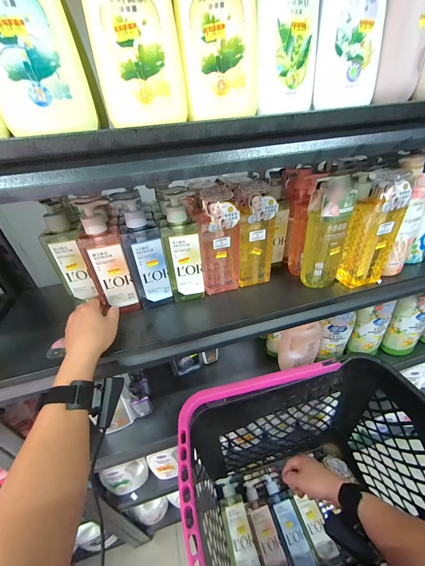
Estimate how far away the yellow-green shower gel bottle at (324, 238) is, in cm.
43.4
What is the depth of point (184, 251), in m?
0.423
